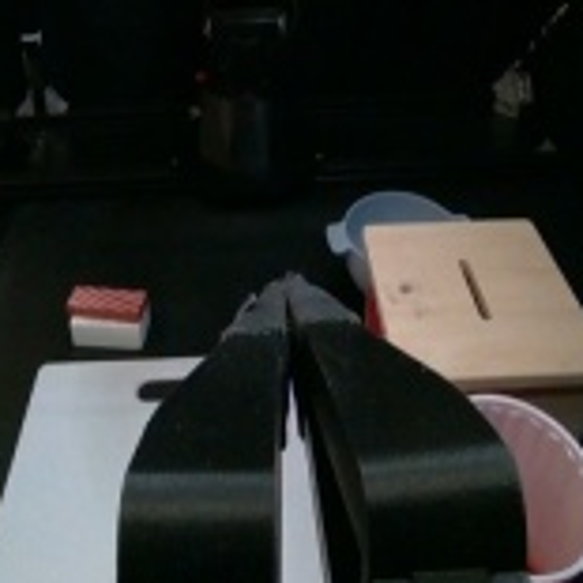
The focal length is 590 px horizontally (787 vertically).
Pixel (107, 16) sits 32.3 inches from the camera.
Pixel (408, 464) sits 3.0 inches from the camera.
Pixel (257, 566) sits 2.8 inches from the camera.
